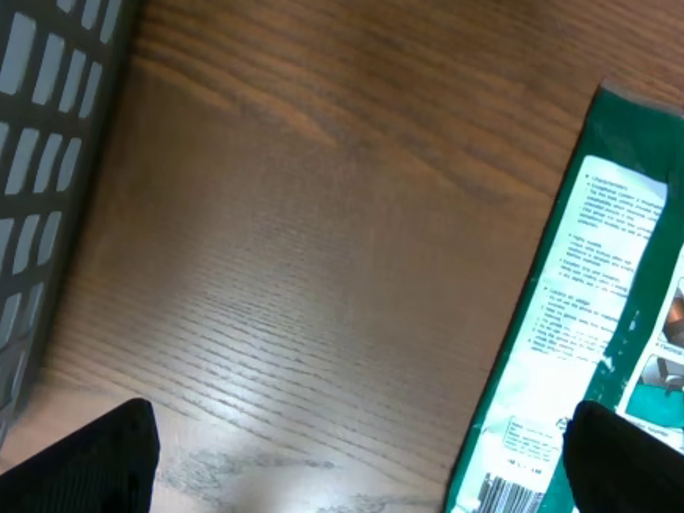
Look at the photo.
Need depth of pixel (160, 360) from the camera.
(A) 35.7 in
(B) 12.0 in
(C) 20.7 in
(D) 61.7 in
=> (B) 12.0 in
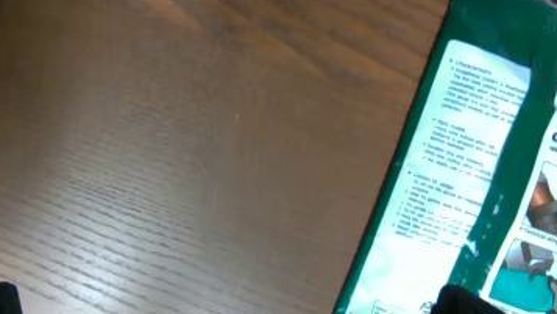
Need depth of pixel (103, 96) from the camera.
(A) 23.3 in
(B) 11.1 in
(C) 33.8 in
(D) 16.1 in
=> (B) 11.1 in
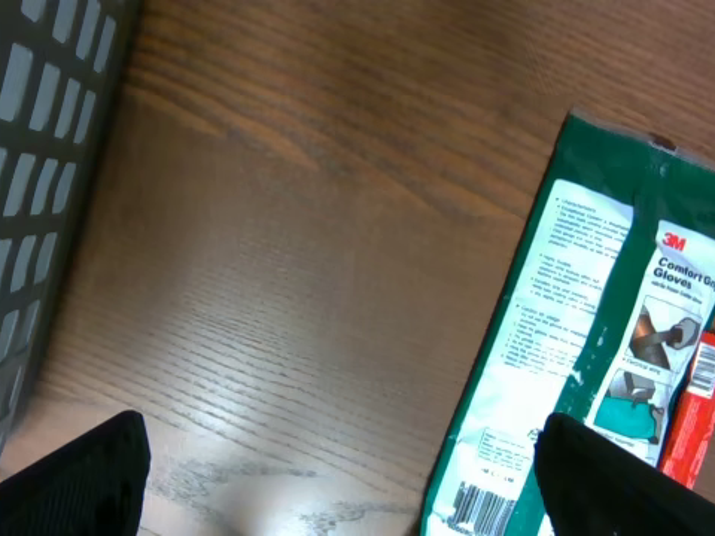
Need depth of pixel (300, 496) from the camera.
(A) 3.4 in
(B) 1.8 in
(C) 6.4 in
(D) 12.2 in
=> (D) 12.2 in
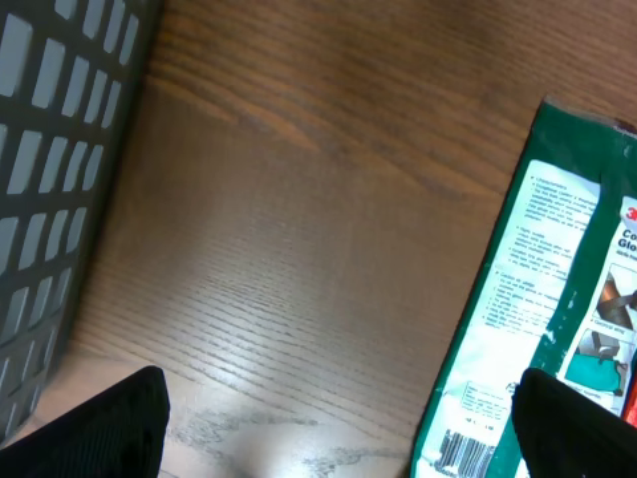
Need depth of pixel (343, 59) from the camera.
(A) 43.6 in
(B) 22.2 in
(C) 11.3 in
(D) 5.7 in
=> (C) 11.3 in
